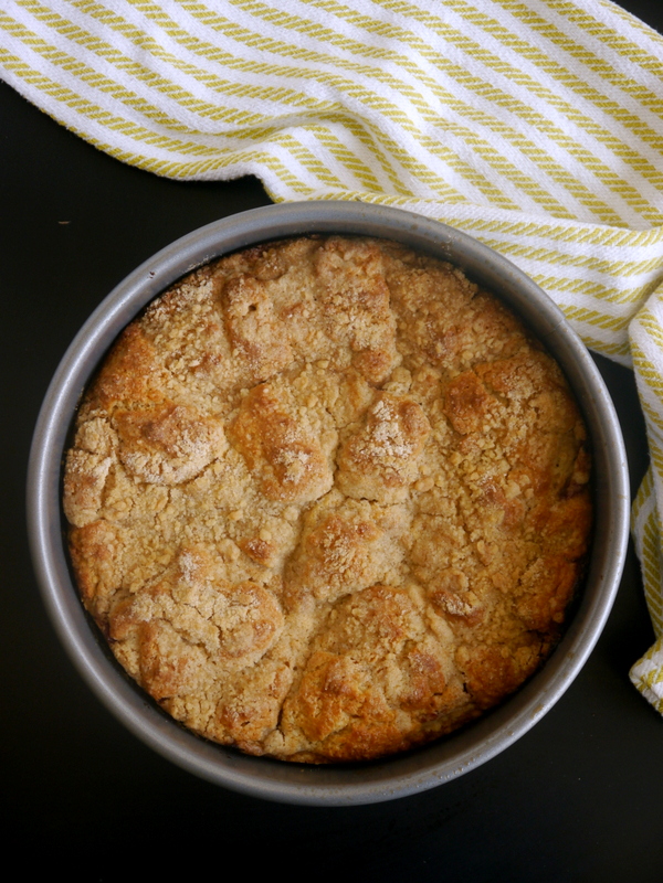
Q: Need depth of the metal cake pan at [341, 775] from the camera. [meters] No need to be exact.
A: 0.40m
Q: Which one's further back, the spot at pixel [9, 522] or the spot at pixel [557, 395]?
A: the spot at pixel [9, 522]
Q: Please give distance of the baked cake at [329, 501] from the metal cake pan at [341, 775]. [meters] No need to be exact.
A: 0.11m
Q: Camera distance of the baked cake at [329, 501]? [meters] No need to be exact.
A: 0.41m
Q: Compute the depth of the spot at pixel [327, 147] in camera coordinates. [meters] No need to be exact.
A: 0.46m
Q: From the viewpoint of this shot, is the spot at pixel [408, 552] under 0.5m away?
A: yes
Q: Measure the spot at pixel [327, 147] to the spot at pixel [408, 552], straight line. [meters] No need to be exact.
A: 0.20m
